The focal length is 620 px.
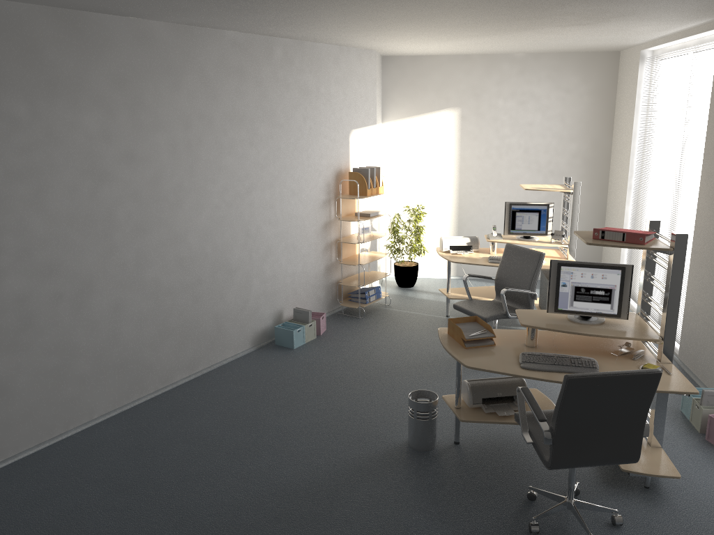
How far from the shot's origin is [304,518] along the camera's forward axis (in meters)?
3.60

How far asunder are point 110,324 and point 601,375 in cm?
355

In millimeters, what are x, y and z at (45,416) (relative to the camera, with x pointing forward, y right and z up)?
(4413, -2222, -1067)

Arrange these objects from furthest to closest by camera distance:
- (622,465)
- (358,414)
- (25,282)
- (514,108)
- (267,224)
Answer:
(514,108)
(267,224)
(358,414)
(25,282)
(622,465)

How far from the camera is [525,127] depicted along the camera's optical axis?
811 cm

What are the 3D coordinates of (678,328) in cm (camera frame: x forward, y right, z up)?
(593, 309, -59)

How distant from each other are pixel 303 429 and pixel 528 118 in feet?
17.6

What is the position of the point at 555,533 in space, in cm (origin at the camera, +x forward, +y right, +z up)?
(346, 111, -149)

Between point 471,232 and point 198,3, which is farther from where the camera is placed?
point 471,232

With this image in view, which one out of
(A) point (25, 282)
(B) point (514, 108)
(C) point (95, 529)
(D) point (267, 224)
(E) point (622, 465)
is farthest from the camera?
(B) point (514, 108)

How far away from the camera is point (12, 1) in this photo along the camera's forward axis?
152 inches

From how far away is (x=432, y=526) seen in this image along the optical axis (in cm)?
352

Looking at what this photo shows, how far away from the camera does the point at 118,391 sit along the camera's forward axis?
4906 millimetres

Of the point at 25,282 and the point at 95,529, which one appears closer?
the point at 95,529

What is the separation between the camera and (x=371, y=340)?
6367 mm

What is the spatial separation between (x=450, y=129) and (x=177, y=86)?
4219 mm

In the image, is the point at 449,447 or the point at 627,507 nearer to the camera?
the point at 627,507

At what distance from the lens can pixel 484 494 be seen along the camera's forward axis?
3807 millimetres

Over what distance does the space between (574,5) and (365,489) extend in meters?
3.53

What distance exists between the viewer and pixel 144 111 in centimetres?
477

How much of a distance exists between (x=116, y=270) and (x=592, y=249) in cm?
623

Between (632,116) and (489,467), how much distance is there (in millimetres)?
4982

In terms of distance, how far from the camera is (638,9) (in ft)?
14.6
